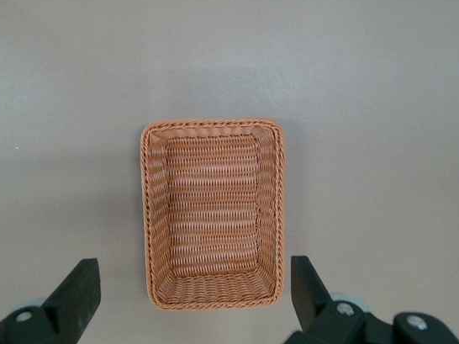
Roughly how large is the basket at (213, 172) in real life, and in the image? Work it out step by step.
True size ≈ 34.2 cm
Edges: (211, 119), (215, 307)
Size in the image = √((215 − 211)² + (307 − 119)²) = 188 px
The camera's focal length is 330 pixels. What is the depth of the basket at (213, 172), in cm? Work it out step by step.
Distance = focal length × true size ÷ size in the image = 330 × 34.2 ÷ 188 = 60.0 cm
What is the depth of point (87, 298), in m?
0.13
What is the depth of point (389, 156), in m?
0.62
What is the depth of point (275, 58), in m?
0.60
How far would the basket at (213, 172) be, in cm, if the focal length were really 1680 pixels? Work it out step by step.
Distance = focal length × true size ÷ size in the image = 1680 × 34.2 ÷ 188 = 305.6 cm
